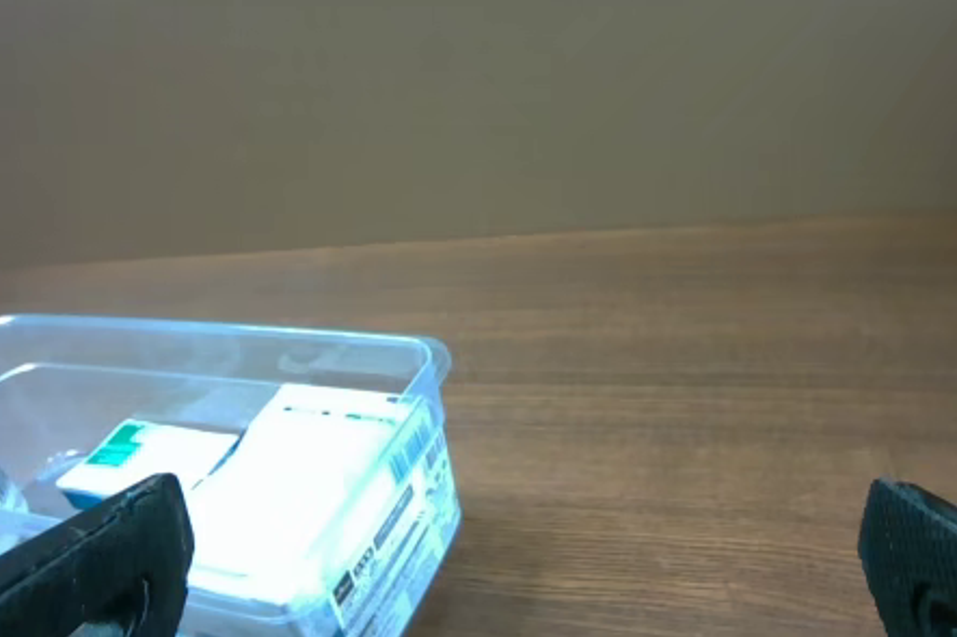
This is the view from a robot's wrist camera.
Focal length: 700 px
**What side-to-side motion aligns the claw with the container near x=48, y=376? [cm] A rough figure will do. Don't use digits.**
left by thirty centimetres

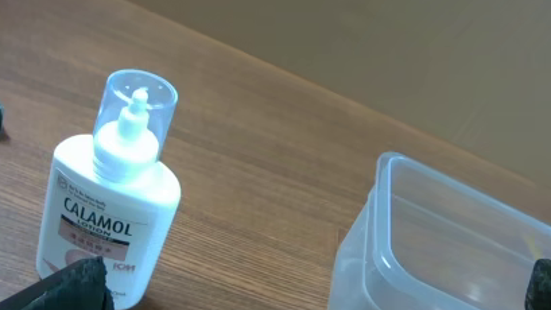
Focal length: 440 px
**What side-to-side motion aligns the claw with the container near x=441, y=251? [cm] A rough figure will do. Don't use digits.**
right by ten centimetres

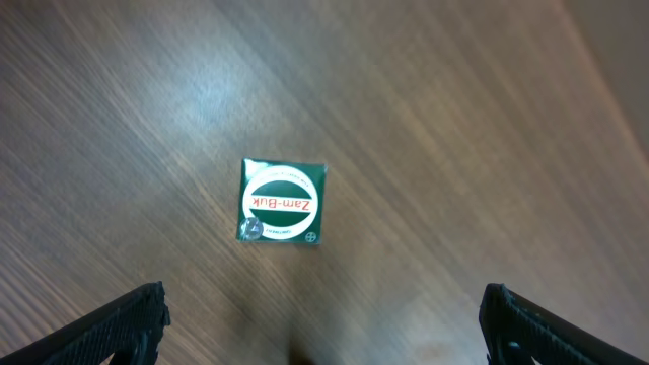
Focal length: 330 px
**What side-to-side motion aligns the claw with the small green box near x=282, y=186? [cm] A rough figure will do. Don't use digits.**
left by three centimetres

